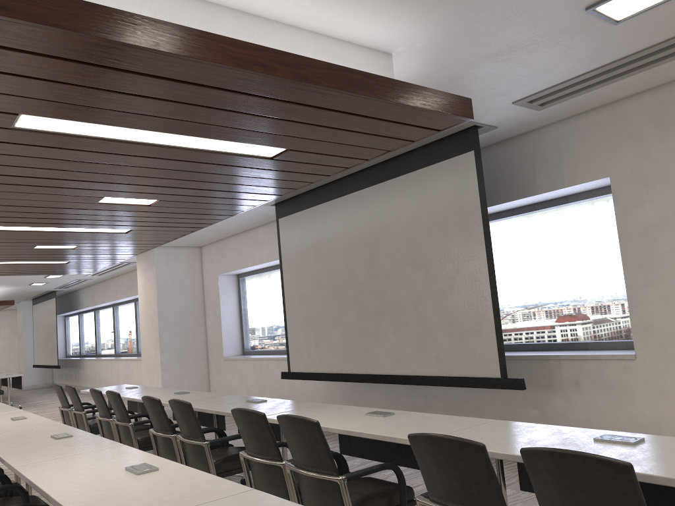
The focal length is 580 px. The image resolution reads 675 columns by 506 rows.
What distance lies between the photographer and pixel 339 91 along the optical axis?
2769 millimetres

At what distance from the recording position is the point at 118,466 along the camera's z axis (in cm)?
285

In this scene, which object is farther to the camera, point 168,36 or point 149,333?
point 149,333

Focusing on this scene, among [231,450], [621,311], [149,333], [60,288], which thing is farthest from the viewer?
[60,288]

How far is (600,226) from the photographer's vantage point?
522cm

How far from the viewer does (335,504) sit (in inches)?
114

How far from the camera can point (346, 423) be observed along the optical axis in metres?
3.46

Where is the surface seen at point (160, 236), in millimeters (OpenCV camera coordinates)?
(-1929, -186, 6372)

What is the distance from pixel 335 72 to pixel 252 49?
443 mm

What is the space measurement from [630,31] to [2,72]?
3.32 metres

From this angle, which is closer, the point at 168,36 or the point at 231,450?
the point at 168,36

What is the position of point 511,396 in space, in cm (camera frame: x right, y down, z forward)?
(163, 133, 545)

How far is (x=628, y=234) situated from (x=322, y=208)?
10.7ft

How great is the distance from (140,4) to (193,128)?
712mm

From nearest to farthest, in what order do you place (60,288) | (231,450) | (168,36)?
(168,36) < (231,450) < (60,288)

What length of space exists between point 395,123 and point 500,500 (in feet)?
6.69

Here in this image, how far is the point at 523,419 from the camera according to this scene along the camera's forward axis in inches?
211

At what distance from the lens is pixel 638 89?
4.47m

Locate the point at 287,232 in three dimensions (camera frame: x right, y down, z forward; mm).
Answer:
(-628, -254, 7285)

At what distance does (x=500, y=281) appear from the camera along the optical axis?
6.05 m

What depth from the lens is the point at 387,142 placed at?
3.66 meters

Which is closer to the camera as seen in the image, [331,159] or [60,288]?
[331,159]

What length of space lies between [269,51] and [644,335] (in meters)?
3.64
